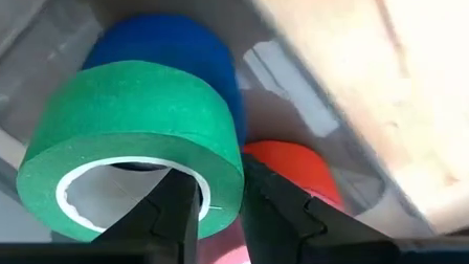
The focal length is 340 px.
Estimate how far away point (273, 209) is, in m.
0.072
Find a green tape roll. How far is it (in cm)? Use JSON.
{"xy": [136, 111], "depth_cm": 8.0}
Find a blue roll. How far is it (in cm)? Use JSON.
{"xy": [164, 39], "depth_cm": 11.2}
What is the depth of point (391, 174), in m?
0.161
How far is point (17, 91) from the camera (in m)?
0.146
